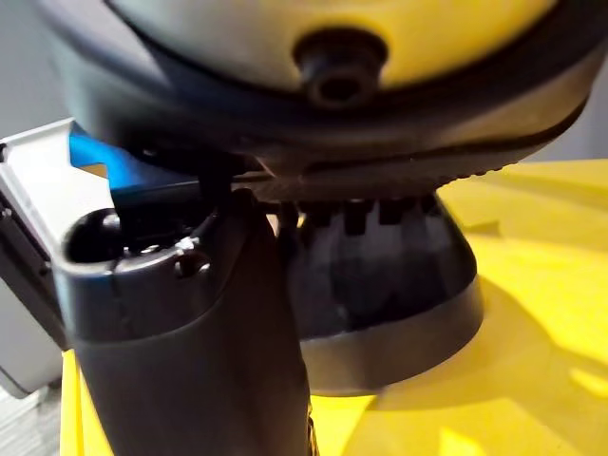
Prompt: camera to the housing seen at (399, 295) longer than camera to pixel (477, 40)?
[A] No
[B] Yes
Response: B

